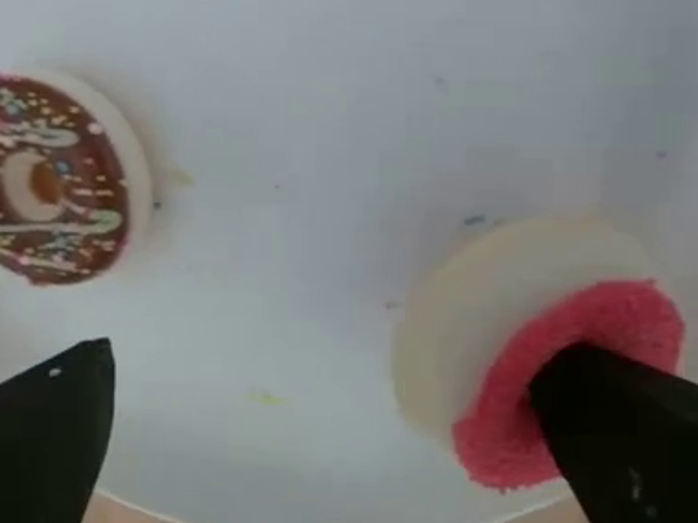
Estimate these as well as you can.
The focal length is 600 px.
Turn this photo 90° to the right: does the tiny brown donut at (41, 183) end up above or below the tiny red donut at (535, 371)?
above
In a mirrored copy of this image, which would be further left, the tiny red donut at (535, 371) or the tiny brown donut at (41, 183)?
the tiny red donut
